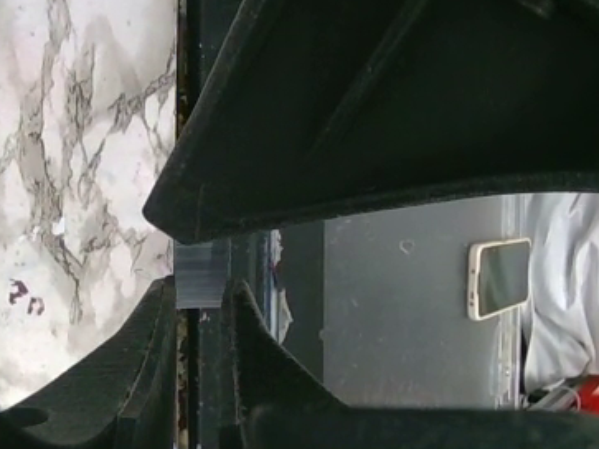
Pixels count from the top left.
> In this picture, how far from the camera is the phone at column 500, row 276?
74 centimeters
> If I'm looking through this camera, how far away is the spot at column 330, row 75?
11 centimeters
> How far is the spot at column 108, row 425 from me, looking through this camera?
7 centimeters
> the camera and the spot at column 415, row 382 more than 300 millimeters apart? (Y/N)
Y
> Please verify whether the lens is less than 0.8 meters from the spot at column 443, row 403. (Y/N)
Y
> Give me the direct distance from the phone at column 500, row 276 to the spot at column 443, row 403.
17 centimeters
